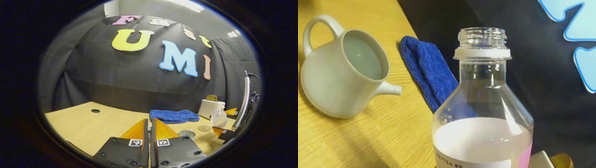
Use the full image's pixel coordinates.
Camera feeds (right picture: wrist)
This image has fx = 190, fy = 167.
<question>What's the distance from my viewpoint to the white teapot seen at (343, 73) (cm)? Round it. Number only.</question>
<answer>12</answer>
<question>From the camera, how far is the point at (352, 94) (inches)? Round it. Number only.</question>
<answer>5</answer>
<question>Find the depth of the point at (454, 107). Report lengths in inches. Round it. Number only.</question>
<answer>3</answer>
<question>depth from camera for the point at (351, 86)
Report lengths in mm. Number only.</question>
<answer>129</answer>
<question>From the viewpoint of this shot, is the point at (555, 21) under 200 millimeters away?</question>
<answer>Nope.</answer>
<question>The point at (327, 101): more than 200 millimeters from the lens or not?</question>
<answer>Nope.</answer>
